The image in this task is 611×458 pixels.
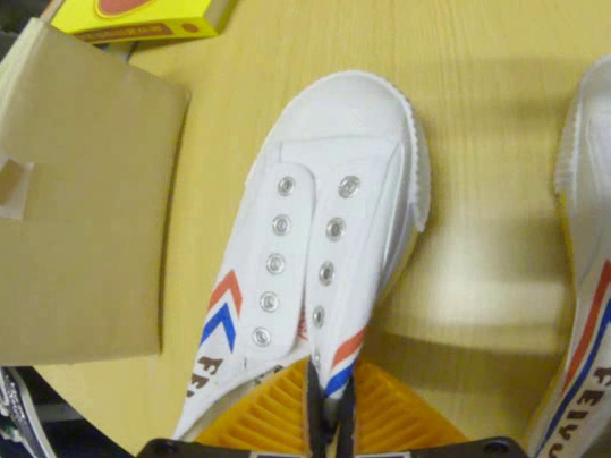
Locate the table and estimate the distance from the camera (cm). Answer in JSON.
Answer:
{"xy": [488, 43], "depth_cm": 16.4}

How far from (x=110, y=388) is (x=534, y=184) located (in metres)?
0.415

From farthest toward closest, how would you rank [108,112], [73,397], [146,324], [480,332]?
[73,397] > [146,324] > [108,112] > [480,332]

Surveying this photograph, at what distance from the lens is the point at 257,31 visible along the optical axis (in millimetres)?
261

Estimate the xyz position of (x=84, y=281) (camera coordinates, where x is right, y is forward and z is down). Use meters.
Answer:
(-0.155, 0.219, 0.045)

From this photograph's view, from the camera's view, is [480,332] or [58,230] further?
[58,230]

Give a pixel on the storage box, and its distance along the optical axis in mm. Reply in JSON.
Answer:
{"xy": [68, 213], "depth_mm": 209}

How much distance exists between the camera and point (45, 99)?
0.591 feet

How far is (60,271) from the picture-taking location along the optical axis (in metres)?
0.202

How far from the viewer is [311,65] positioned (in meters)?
0.224

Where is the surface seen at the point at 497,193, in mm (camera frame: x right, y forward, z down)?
(90, 156, -18)

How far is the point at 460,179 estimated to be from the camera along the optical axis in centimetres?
16.5

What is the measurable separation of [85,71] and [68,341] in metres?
0.215

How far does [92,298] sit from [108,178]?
0.325 feet

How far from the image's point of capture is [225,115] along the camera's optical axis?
0.256m

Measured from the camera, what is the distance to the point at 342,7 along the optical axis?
0.725ft

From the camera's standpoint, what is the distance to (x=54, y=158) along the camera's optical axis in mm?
195

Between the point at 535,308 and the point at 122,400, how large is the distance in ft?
1.204
